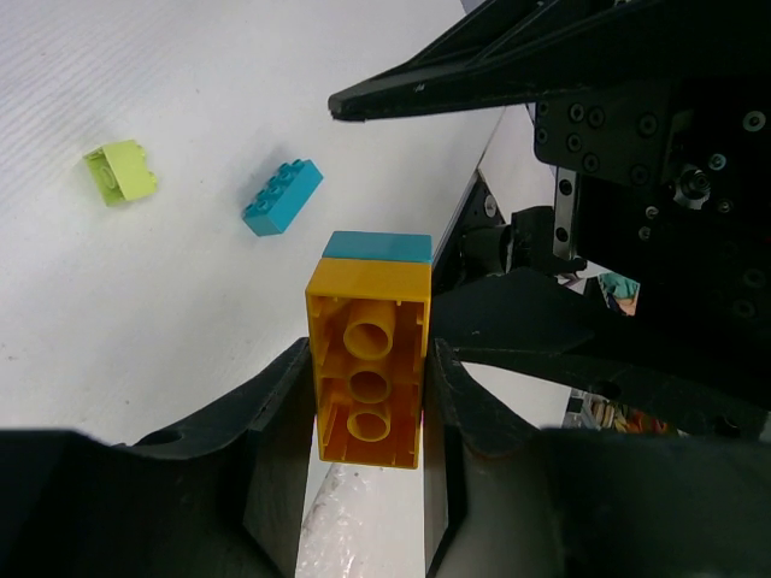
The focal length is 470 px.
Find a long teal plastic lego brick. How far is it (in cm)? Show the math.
Position in the image: (290, 187)
Endpoints: (254, 232), (312, 162)
Size in the image = sqrt((312 - 254)**2 + (232 - 162)**2) = 91 px
Actual size ~ 6.9 cm
Distance from the camera = focal length * actual size / size in the image = 470 * 6.9 / 91 = 35.6 cm
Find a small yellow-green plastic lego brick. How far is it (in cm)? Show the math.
Position in the image: (122, 175)
Endpoints: (109, 143), (134, 199)
Size in the image = sqrt((134 - 109)**2 + (199 - 143)**2) = 61 px
Actual size ~ 3.2 cm
Distance from the camera = focal length * actual size / size in the image = 470 * 3.2 / 61 = 24.7 cm
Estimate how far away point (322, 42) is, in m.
0.41
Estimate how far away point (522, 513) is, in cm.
4.5
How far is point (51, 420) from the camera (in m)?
0.26
